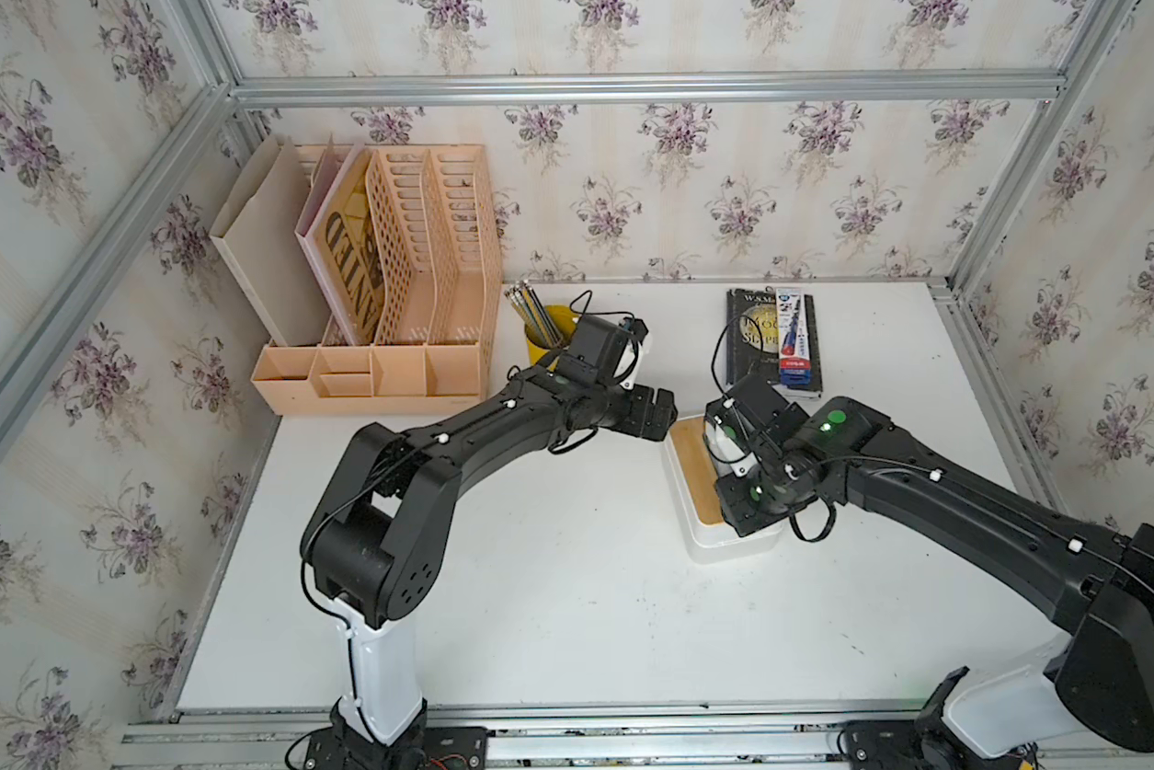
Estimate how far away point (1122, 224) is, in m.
0.903
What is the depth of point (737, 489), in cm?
72.2
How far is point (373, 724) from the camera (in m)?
0.609
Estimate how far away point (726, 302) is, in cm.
119.0
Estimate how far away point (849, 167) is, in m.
1.106
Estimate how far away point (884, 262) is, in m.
1.259
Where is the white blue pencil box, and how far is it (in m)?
(794, 312), 1.144 m
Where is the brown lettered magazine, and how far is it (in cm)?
(346, 224), 95.4 cm
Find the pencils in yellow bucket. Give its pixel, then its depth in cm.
(531, 311), 98.8 cm
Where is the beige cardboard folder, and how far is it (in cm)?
(255, 225), 87.3 cm
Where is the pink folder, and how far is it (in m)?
(334, 163), 1.037 m
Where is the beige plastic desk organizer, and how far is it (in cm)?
(409, 235), 117.0 cm
